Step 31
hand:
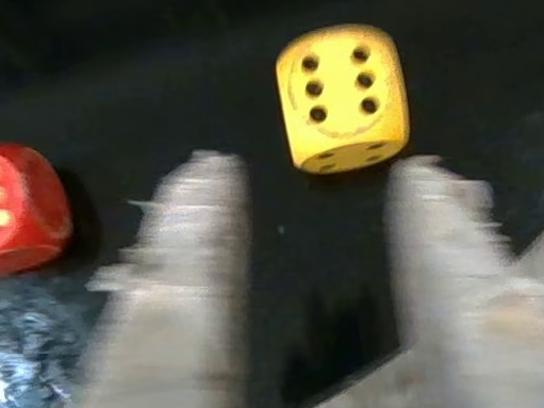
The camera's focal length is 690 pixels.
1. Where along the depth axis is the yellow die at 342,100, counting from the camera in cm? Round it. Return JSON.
{"answer_cm": 29}
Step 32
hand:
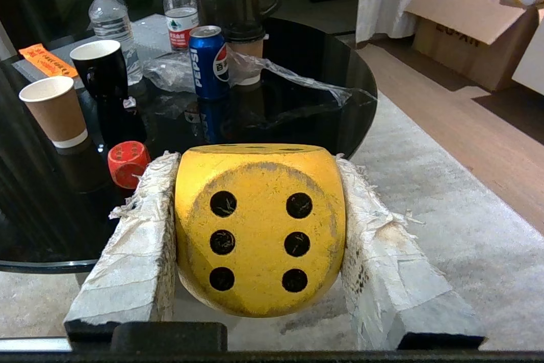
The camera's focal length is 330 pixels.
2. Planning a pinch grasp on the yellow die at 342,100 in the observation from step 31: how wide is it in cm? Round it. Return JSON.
{"answer_cm": 5}
